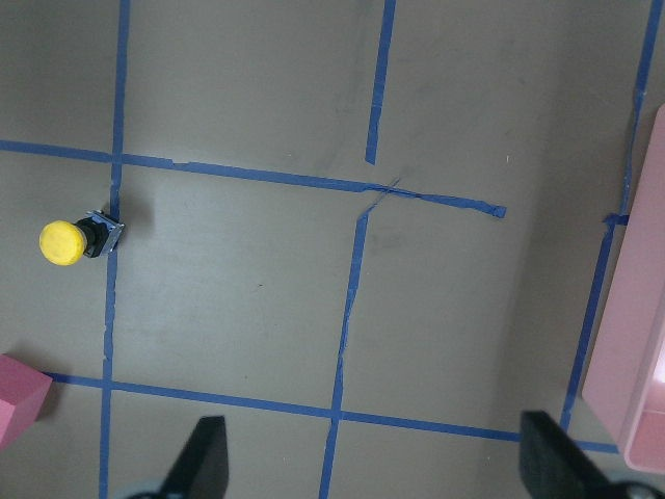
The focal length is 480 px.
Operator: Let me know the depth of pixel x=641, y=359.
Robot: Roughly 15.8 in from the viewpoint.
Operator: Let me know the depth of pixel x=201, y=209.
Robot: Roughly 18.7 in from the viewpoint.
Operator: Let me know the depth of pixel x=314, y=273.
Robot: Roughly 19.1 in from the viewpoint.
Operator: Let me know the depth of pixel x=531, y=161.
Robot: Roughly 17.9 in from the viewpoint.
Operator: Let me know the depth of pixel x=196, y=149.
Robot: Roughly 18.3 in from the viewpoint.
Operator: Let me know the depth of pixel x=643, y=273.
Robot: Roughly 16.5 in from the viewpoint.
